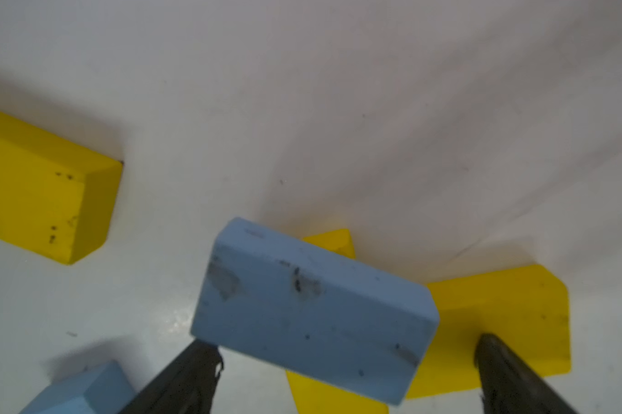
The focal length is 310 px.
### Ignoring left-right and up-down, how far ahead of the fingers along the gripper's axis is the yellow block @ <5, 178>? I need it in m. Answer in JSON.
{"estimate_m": 0.016}

